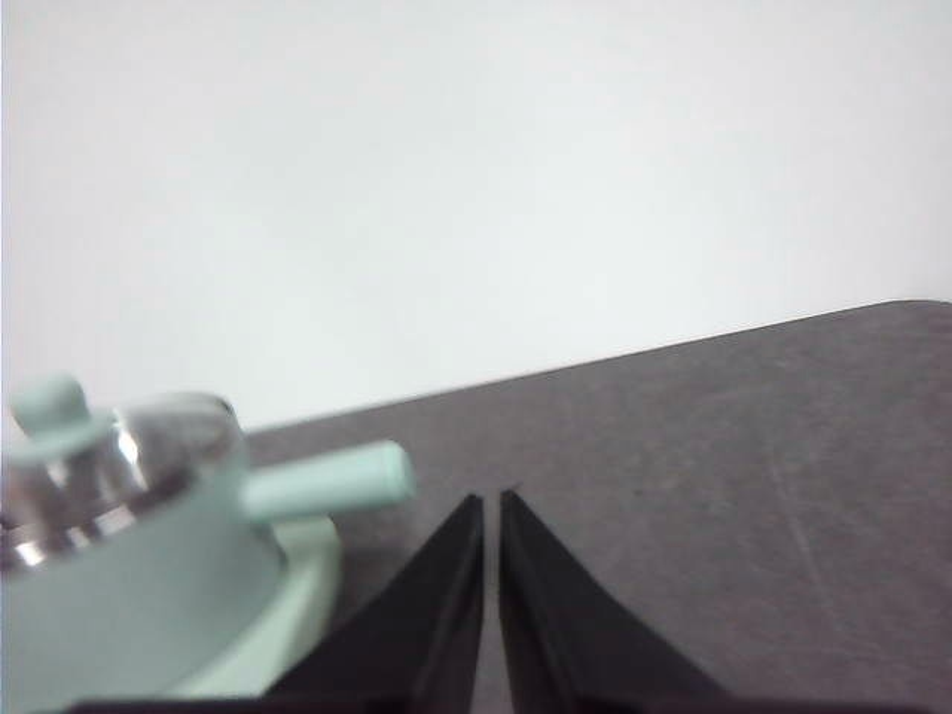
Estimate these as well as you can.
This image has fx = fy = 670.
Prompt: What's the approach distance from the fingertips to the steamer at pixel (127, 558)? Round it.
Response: 13 centimetres.

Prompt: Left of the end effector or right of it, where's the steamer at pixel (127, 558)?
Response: Left.

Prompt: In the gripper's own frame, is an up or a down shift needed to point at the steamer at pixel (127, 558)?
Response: Down.

